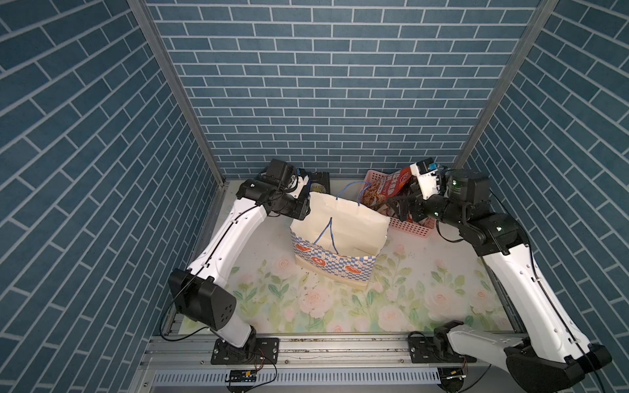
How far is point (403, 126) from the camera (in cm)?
104.7
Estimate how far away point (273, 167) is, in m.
0.603
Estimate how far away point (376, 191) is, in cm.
106.4
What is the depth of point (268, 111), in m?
0.987
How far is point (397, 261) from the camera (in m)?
0.955
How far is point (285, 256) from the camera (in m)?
0.964
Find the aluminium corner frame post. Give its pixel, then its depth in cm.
(184, 96), 92.0 cm
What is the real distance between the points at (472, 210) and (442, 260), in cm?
55.9
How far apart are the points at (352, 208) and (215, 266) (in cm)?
46.5
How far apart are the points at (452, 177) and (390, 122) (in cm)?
61.8
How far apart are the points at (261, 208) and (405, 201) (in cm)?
33.0
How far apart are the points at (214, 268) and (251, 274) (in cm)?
50.9
